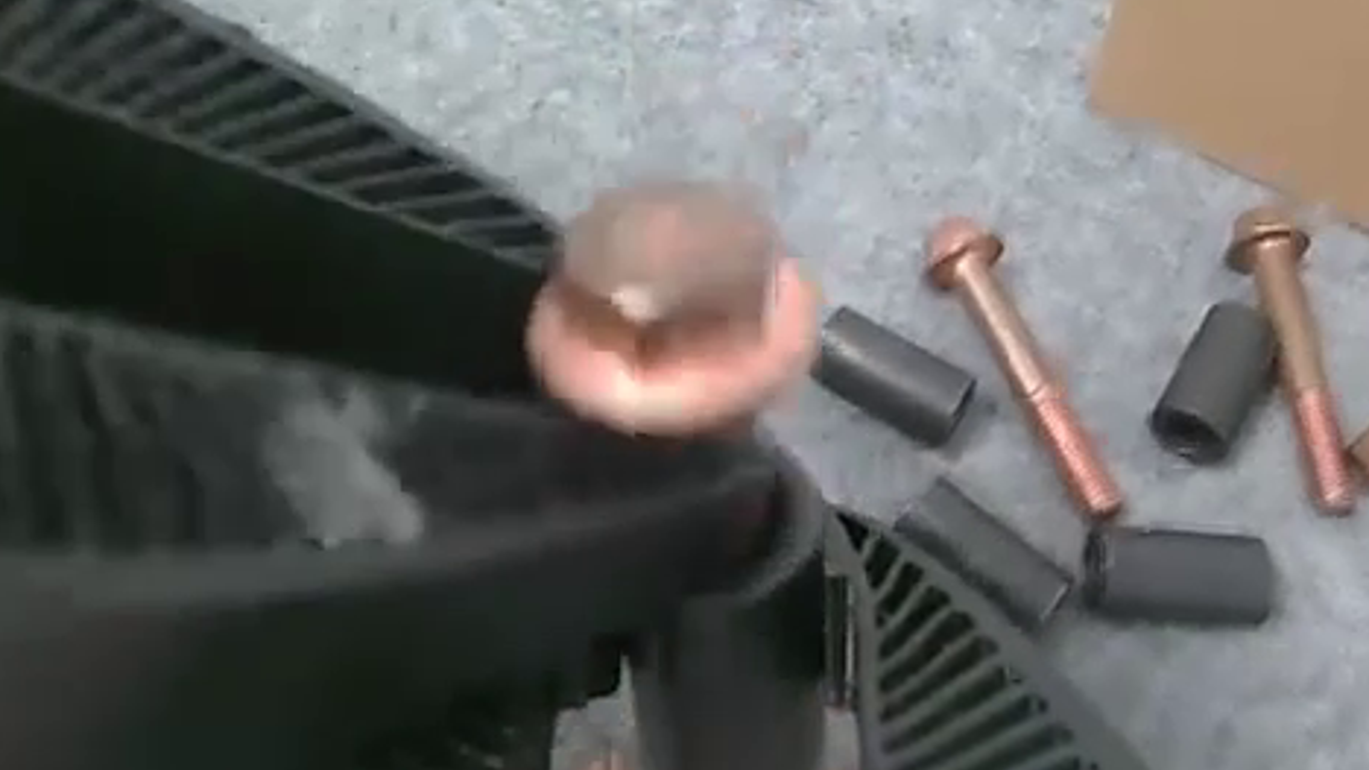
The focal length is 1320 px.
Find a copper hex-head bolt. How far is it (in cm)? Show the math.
Pixel: (1265, 244)
Edges: (1260, 208), (1313, 501)
Apparent span = sqrt((1313 - 1260)^2 + (501 - 208)^2) = 298 px
Physical span ≈ 7.0 cm
Distance = focal length * physical span / apparent span = 1320 * 7.0 / 298 = 31.0 cm
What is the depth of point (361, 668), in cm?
8.1
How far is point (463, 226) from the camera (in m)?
0.11
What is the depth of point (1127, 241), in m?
0.33
